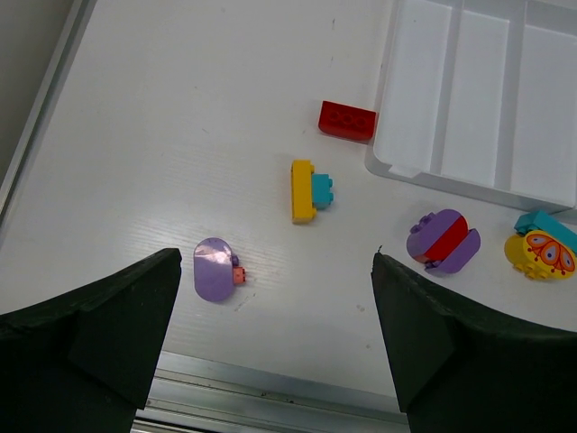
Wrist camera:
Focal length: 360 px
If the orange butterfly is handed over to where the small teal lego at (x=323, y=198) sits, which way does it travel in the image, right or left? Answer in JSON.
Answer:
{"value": "left"}
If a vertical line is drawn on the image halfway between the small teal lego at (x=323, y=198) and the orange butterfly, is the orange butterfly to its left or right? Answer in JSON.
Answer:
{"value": "right"}
